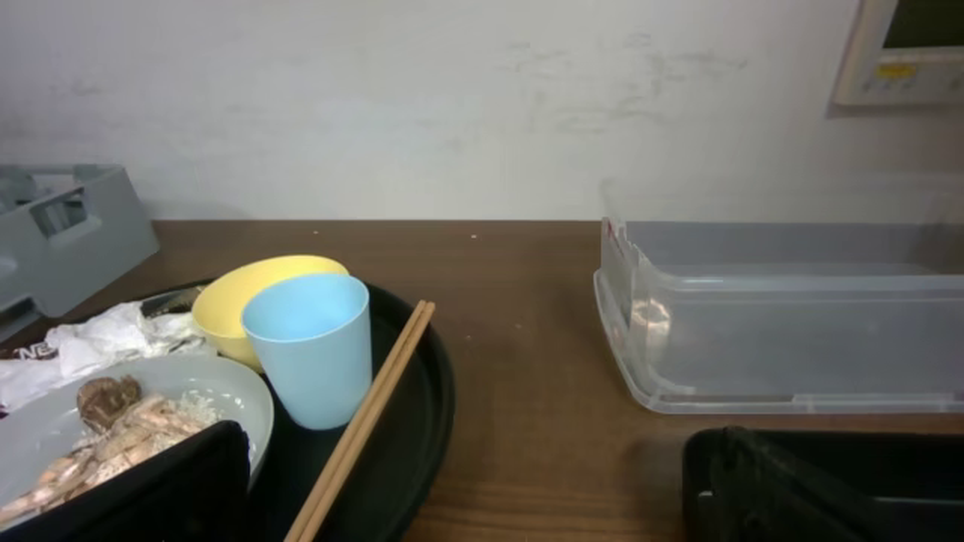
Given the chopstick near (x=339, y=459) and the black tray near (x=901, y=467), the object more distant from the gripper's fingertips is the black tray.
The round pale grey-white plate near (x=41, y=431), compared to the black tray near (x=901, y=467), appears on the left side in the image.
